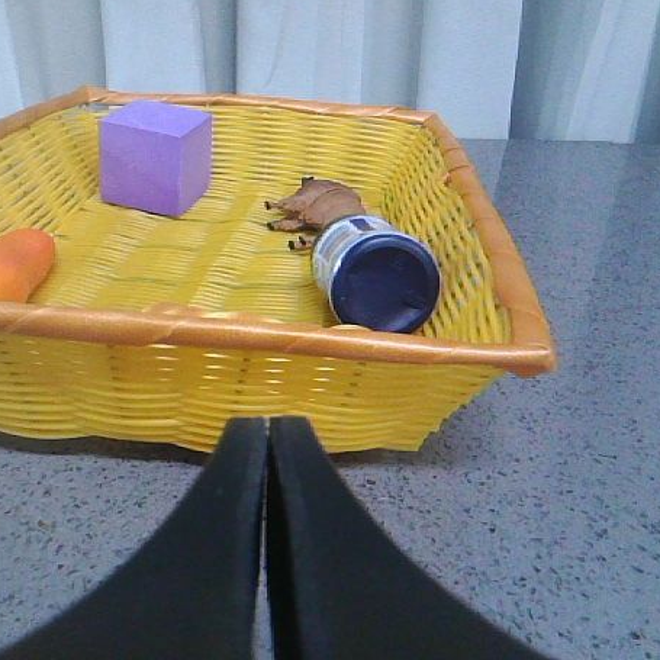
- Sweeping across the picture rightward, which of the orange carrot or the purple block located at x=157, y=144 gets touched first? Format: JSON
- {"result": "the orange carrot"}
- If the image were wrongly displayed as its mirror image, which way would one look from the purple block located at x=157, y=144 to find the orange carrot, right or left? Format: JSON
- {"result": "right"}
